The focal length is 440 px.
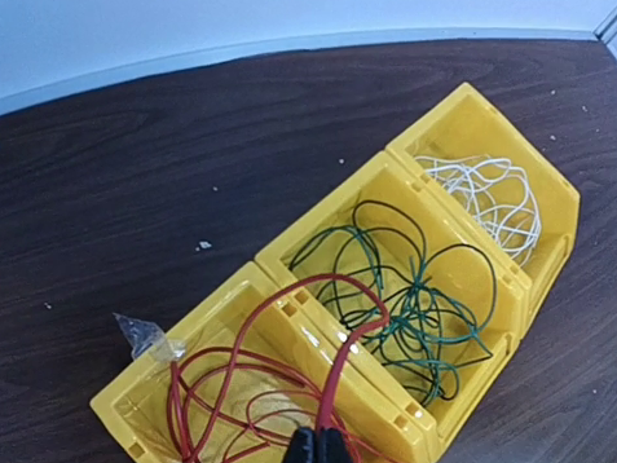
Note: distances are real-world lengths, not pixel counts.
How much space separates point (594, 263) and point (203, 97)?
1.408 feet

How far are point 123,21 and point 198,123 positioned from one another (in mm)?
120

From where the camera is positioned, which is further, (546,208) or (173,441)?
(546,208)

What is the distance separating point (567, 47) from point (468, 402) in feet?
1.881

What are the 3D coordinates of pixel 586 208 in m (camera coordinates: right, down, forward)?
(0.314, -0.024, 0.423)

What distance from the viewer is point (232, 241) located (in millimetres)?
325

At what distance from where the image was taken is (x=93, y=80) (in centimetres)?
35.7

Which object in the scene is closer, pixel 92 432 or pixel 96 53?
pixel 92 432

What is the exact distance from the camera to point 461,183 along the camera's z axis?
35.9 centimetres

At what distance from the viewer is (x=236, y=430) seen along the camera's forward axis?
270mm

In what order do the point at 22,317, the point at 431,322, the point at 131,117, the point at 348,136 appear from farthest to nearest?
the point at 348,136 → the point at 131,117 → the point at 431,322 → the point at 22,317

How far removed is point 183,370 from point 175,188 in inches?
5.56

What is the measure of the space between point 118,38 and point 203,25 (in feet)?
0.271

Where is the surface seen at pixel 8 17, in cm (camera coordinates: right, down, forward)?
(-24.9, -17.5, 27.1)

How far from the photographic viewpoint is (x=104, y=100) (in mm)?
347

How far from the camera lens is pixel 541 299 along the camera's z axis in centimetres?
32.3

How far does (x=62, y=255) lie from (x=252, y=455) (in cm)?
19.9

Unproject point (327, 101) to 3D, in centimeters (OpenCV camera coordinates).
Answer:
(1.8, -12.2, 39.7)

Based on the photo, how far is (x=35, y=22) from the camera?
0.289m

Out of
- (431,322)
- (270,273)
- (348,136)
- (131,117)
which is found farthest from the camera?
(348,136)

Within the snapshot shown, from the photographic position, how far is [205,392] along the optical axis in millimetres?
275

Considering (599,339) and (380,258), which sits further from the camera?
(599,339)

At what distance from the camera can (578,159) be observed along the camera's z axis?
453 mm
